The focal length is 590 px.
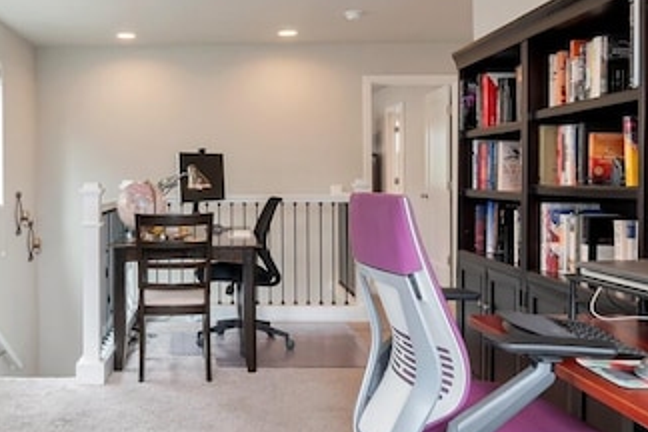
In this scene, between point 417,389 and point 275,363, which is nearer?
point 417,389

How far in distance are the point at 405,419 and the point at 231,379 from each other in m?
2.24

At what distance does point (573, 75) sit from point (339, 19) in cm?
262

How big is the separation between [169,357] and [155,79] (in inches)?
109

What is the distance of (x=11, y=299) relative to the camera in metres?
4.63

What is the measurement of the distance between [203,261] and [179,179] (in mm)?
1161

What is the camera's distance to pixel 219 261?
12.5 ft

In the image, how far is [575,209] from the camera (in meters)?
2.59

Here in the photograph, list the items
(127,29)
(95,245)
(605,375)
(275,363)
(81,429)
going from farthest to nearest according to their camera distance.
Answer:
(127,29) → (275,363) → (95,245) → (81,429) → (605,375)

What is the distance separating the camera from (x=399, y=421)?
1446 mm

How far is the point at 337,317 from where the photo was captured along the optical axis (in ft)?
17.4

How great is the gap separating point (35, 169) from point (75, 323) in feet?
5.06

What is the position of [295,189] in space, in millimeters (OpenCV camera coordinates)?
(-310, -266, 5690)

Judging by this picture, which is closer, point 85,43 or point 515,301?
point 515,301

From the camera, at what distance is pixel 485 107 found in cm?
315

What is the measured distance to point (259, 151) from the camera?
5.60 m

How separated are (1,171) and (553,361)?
14.4 ft

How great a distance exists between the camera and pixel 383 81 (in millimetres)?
5732

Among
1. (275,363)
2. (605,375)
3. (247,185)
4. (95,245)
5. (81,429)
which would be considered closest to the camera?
(605,375)

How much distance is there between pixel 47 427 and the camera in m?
2.64

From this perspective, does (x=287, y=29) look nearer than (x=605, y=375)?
No

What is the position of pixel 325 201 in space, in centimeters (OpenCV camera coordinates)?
(-3, -14, 537)

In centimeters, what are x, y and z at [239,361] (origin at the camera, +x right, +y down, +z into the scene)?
(-59, 96, 394)
